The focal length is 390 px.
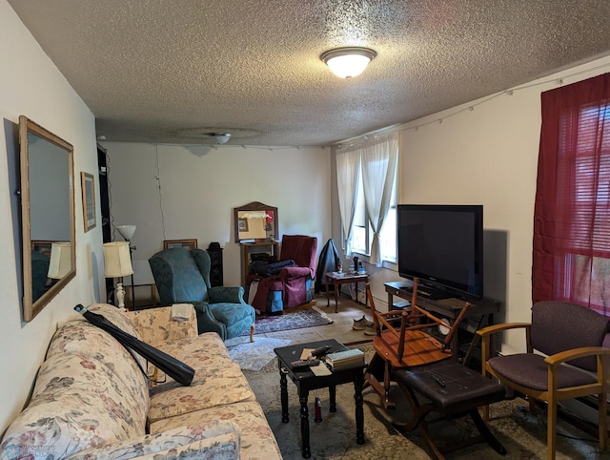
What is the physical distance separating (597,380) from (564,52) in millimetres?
1895

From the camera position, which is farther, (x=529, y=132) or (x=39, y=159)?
(x=529, y=132)

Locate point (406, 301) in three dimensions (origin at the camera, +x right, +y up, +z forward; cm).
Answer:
(106, -74, 410)

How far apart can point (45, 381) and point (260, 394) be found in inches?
71.8

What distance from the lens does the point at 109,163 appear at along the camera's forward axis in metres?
5.34

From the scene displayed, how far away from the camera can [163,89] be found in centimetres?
287

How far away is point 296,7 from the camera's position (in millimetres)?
1649

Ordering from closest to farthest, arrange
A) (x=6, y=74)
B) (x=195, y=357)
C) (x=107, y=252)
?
(x=6, y=74)
(x=195, y=357)
(x=107, y=252)

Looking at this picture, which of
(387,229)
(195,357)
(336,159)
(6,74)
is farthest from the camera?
(336,159)

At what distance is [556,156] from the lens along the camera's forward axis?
2.68 meters

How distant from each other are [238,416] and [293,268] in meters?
3.34

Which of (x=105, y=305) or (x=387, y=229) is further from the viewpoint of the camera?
(x=387, y=229)

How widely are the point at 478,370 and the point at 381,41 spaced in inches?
109

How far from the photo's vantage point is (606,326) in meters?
2.26

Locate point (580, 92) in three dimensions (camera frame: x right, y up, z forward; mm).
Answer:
(1757, 877, 2500)

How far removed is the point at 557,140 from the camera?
267 centimetres

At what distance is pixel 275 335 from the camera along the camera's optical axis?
438cm

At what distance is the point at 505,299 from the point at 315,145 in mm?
3814

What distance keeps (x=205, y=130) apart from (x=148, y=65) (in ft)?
7.37

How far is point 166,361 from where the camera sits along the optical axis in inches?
87.0

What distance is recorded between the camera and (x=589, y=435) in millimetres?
2416

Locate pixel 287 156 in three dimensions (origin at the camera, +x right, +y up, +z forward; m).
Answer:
(-0.27, 1.15, 6.11)

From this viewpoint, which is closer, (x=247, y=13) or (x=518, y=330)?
(x=247, y=13)
